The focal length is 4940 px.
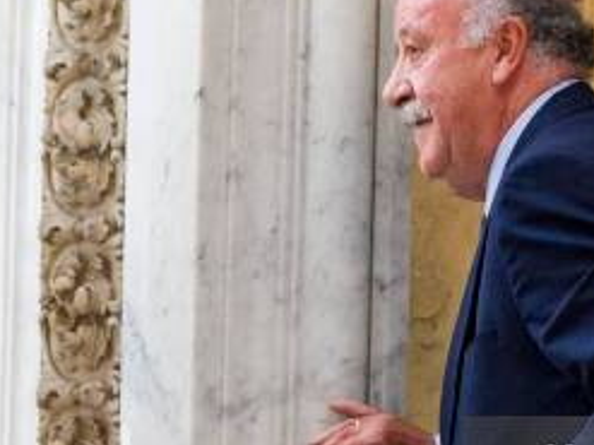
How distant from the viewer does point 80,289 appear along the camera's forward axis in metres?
7.24

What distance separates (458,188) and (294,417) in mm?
602

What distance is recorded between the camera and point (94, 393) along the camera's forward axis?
725 centimetres

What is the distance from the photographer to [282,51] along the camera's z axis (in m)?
7.11

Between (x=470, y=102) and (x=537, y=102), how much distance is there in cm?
9

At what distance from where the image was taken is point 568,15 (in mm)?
6605

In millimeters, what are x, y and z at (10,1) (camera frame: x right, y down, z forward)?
(-433, -335, 7494)

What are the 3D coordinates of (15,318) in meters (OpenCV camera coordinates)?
(-0.42, 0.14, 7.44)

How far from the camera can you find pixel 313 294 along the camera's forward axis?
23.4 feet

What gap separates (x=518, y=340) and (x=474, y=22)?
0.57 meters

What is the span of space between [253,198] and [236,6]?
276 mm

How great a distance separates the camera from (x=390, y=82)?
6.76 meters

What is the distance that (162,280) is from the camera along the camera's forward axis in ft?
23.3

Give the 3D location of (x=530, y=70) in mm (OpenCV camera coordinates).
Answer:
(309, -201, 6556)

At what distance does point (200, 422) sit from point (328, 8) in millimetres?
627

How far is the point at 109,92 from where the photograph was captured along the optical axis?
23.8ft

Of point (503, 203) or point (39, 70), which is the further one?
point (39, 70)

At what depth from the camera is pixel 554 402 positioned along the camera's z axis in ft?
20.3

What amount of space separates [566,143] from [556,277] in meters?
0.23
